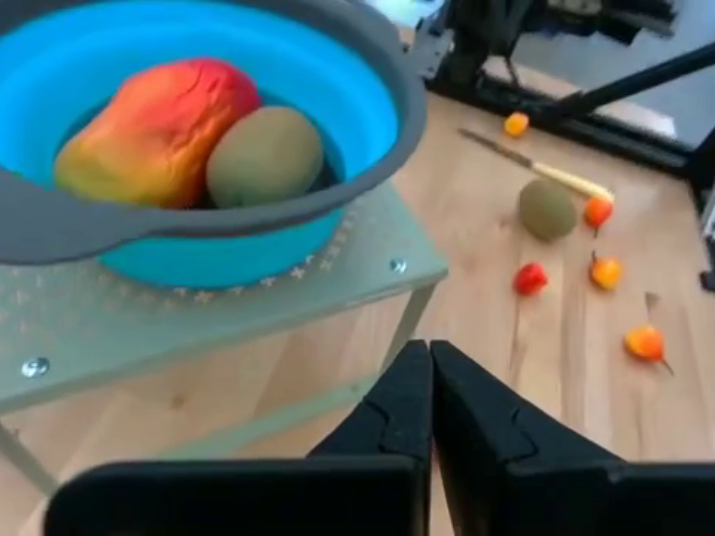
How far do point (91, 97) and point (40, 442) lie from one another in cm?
22.5

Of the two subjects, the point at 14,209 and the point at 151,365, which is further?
the point at 151,365

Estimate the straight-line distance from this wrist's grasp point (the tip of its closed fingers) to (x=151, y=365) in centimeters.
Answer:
15.1

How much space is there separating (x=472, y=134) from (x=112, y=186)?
1.722 feet

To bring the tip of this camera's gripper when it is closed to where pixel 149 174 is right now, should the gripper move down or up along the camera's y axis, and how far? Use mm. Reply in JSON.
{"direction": "up", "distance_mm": 62}

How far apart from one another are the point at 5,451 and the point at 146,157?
0.492ft

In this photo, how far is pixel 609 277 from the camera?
49.1 centimetres

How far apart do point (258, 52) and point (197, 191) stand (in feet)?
0.354

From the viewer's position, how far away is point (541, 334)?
1.478 feet

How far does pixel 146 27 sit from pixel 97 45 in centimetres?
2.9

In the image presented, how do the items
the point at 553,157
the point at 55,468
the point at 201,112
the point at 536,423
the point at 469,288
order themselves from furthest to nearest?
the point at 553,157 → the point at 469,288 → the point at 55,468 → the point at 201,112 → the point at 536,423

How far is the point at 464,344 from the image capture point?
42.8 centimetres

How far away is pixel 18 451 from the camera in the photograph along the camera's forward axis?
0.241m

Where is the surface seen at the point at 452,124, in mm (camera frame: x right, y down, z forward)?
(130, -196, 654)

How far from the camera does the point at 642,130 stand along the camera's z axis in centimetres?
70.4

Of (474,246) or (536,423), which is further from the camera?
(474,246)

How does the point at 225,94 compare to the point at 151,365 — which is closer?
the point at 151,365

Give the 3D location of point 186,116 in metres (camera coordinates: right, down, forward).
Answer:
(-0.080, -0.071, 0.231)

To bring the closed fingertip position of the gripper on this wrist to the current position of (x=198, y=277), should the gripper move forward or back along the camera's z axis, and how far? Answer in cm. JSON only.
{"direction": "forward", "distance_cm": 10.2}

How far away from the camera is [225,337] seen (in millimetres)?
224

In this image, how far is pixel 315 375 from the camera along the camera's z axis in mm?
385

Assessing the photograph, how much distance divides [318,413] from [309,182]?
0.196 meters

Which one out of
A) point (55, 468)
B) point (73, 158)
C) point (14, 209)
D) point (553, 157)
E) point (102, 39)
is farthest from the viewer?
point (553, 157)

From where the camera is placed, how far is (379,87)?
25.7cm

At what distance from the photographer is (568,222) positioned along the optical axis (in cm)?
51.6

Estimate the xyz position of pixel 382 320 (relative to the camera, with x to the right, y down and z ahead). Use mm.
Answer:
(22, 47, 429)

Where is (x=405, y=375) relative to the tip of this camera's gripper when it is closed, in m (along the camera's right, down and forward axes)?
(-0.007, -0.001, -0.024)
